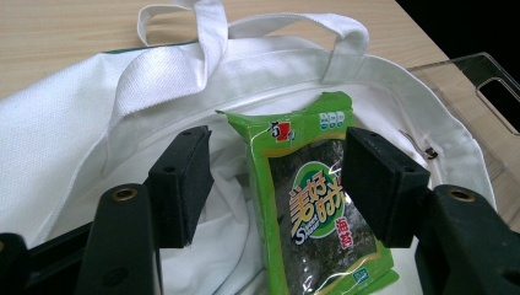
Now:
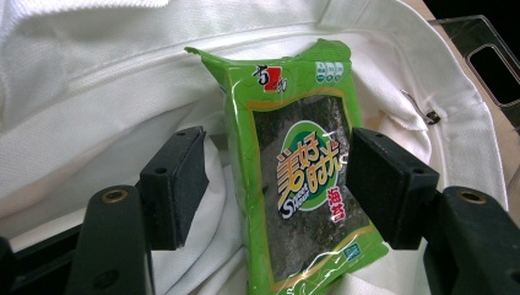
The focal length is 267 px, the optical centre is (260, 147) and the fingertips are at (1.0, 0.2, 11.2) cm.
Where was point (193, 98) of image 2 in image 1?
[220, 147]
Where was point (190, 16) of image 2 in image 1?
[219, 86]
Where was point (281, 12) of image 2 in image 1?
[290, 75]
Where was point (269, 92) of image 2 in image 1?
[280, 142]
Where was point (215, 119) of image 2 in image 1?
[238, 162]
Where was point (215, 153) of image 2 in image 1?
[239, 189]
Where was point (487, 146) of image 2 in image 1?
[480, 179]
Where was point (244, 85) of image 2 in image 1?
[260, 138]
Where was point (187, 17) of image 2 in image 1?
[216, 88]
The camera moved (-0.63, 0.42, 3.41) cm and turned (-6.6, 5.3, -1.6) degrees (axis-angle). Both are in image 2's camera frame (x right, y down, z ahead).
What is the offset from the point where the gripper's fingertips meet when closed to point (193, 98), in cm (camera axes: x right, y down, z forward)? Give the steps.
Match in image 1: (220, 147)
Lens distortion: small
Corrected for the turn = (220, 147) rotated by (6.6, -5.3, 1.6) degrees = (194, 114)
Parallax in y = 114 - 98 = 16 px
Pixels from centre = 114 - 147 = -33 px
Depth = (focal length * move down - pixels from centre * move ahead) / parallax = (267 * 0.42 - (-33) * 3.41) / 16 = (112.14 - (-112.53)) / 16 = 224.67 / 16 = 14.0 cm
Right of the camera = (x - centre x) * depth / focal length = (193 - 260) * 14.0 / 267 = -3.5 cm
Down from the camera = (y - centre y) * depth / focal length = (98 - 147) * 14.0 / 267 = -2.6 cm
Offset = (right, down, depth) - fingertips = (-3.5, -2.6, 14.0) - (1.0, 0.2, 11.2) = (-4.5, -2.8, 2.8) cm
Between the fingers? no
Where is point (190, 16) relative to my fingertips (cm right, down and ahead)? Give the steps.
Match in image 1: (219, 86)
Lens distortion: small
Corrected for the turn = (219, 86) rotated by (6.6, -5.3, 1.6) degrees = (194, 50)
Parallax in y = 50 - 16 = 34 px
Pixels from centre = 50 - 147 = -97 px
Depth = (focal length * move down - pixels from centre * move ahead) / parallax = (267 * 0.42 - (-97) * 3.41) / 34 = (112.14 - (-330.77)) / 34 = 442.91 / 34 = 13.0 cm
Right of the camera = (x - centre x) * depth / focal length = (190 - 260) * 13.0 / 267 = -3.4 cm
Down from the camera = (y - centre y) * depth / focal length = (16 - 147) * 13.0 / 267 = -6.4 cm
Offset = (right, down, depth) - fingertips = (-3.4, -6.4, 13.0) - (1.0, 0.2, 11.2) = (-4.4, -6.6, 1.8) cm
Between the fingers? no
